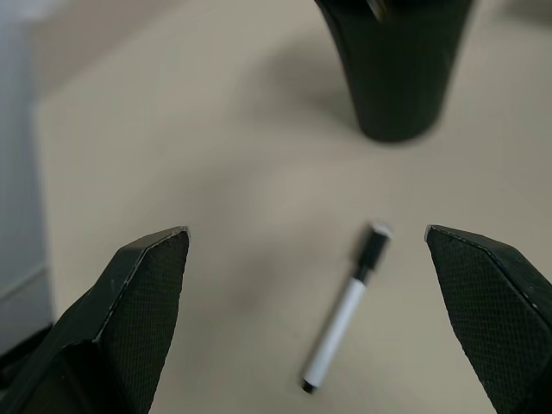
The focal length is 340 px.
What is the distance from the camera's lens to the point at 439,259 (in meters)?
0.096

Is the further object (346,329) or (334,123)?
(334,123)

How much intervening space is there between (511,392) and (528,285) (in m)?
0.022

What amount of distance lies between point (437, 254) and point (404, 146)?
0.144 m

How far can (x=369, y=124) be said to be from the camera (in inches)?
8.76

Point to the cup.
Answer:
[394, 60]

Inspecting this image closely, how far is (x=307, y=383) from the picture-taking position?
18.6 cm

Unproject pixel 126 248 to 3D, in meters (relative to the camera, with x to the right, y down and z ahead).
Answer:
(-0.034, 0.009, 0.076)

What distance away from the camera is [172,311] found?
3.36 inches

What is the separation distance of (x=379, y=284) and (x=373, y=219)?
4.0 cm

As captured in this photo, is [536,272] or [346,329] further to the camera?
[346,329]

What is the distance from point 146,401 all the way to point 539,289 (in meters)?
0.080

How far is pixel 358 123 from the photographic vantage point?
0.773 feet

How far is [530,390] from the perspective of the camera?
61 mm

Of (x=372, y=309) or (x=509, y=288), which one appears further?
(x=372, y=309)

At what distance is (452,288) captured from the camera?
8.8 cm

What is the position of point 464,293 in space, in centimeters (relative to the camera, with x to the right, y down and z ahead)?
(4.6, 2.1, 8.2)

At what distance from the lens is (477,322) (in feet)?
0.251
